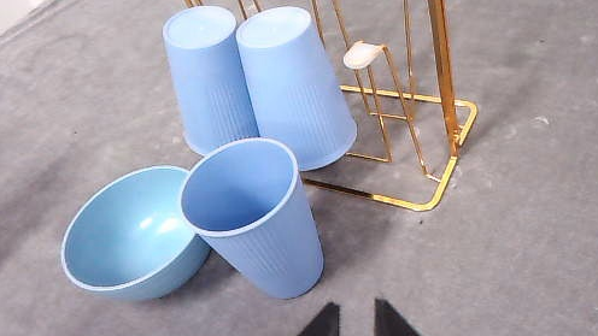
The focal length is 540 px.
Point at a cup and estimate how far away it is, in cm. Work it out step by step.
Location: (244, 200)
Endpoints: (227, 145), (271, 295)
Size in pixels = sqrt((271 - 227)^2 + (295 - 145)^2) = 156 px
True size: about 11.6 cm
Depth = focal length * true size / size in pixels = 540 * 11.6 / 156 = 40.2 cm
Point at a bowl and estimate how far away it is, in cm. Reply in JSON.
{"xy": [129, 248], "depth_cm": 46.7}
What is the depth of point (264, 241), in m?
0.340
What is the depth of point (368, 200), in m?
0.458
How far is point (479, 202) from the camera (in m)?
0.428
